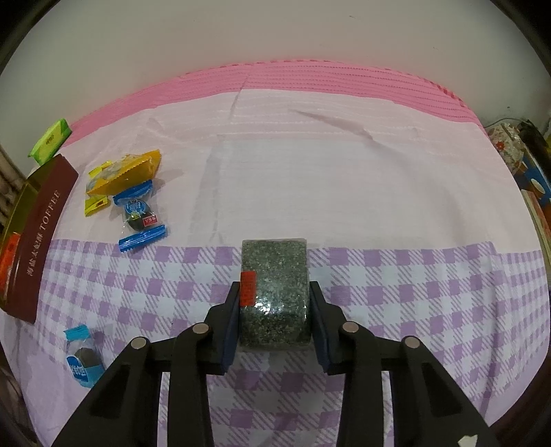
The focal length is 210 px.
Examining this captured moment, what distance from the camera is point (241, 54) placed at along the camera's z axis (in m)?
0.299

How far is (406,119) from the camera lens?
0.706 feet

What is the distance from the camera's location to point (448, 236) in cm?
13.6

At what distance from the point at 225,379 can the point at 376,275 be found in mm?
116

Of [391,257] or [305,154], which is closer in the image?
[391,257]

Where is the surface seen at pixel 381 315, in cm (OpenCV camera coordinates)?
(6.7, 5.2, 11.5)

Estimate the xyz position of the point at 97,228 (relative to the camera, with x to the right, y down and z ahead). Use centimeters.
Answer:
(-17.7, -0.5, 15.7)

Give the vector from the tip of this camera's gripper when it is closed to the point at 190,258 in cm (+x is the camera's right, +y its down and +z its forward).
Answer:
(-5.9, -1.9, 1.0)

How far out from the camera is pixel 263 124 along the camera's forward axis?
0.206 metres

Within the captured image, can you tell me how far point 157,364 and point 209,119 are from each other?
0.250m

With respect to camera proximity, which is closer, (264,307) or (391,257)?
(264,307)

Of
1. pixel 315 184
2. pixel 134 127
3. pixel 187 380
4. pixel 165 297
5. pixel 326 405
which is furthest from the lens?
pixel 134 127

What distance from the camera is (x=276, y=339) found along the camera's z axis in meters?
0.093

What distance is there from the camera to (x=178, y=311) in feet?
0.399

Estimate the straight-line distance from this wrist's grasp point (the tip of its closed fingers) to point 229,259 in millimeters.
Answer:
37

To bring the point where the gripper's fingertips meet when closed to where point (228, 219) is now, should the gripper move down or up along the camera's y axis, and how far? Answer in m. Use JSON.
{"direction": "up", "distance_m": 0.047}

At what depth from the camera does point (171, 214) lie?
157 millimetres

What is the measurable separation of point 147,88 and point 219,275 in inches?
18.45

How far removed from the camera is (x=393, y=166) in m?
0.172

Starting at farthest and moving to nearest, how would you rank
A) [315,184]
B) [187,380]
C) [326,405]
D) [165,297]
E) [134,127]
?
[134,127]
[315,184]
[165,297]
[326,405]
[187,380]

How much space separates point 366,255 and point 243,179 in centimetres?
11.1

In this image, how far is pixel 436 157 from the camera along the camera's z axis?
181mm

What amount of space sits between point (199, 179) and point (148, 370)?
15.4cm

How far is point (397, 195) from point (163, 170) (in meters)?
0.217

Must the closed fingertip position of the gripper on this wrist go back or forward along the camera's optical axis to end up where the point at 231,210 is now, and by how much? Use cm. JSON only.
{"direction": "forward", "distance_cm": 2.6}

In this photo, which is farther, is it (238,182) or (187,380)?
(238,182)

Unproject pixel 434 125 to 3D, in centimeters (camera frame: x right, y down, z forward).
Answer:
(23.4, -15.8, 21.5)
